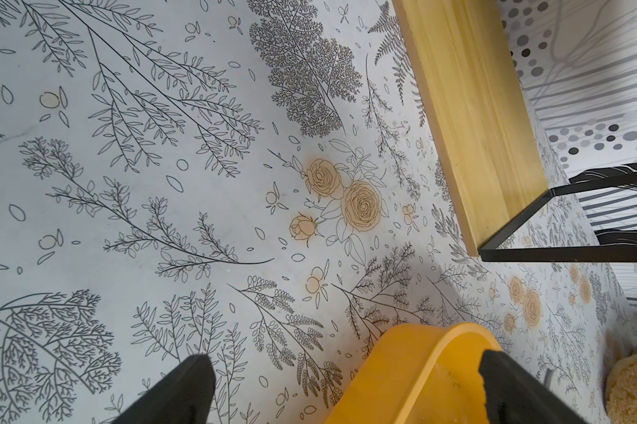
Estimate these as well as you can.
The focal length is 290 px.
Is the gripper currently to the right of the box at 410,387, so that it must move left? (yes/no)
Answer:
No.
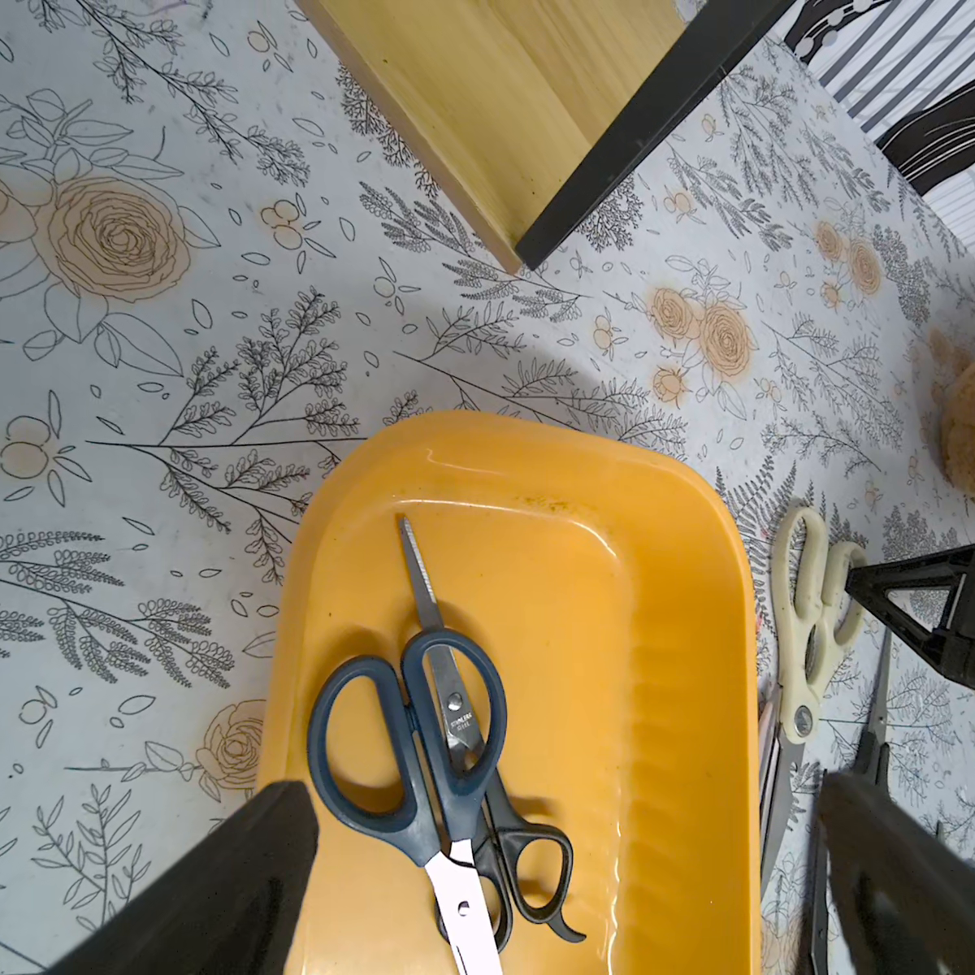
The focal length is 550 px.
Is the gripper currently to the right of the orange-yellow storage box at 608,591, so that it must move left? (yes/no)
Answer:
No.
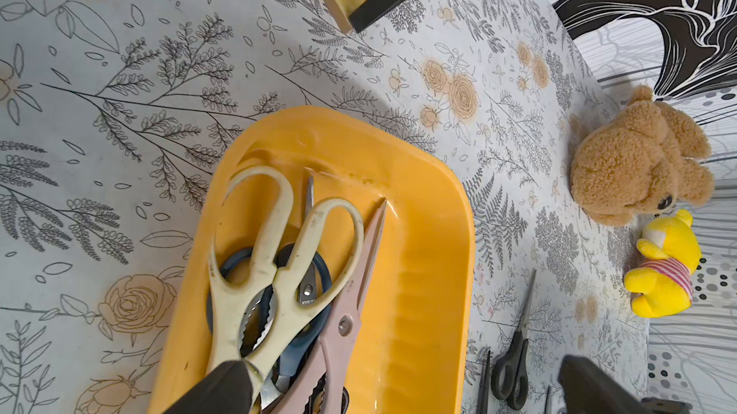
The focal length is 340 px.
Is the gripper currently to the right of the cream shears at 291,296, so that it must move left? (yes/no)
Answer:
Yes.
